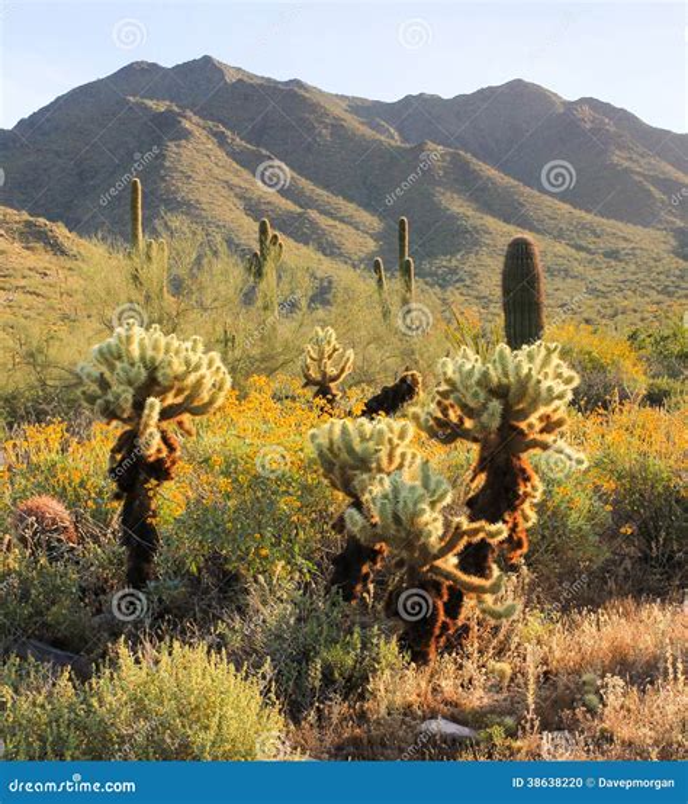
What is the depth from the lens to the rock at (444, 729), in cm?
453.9
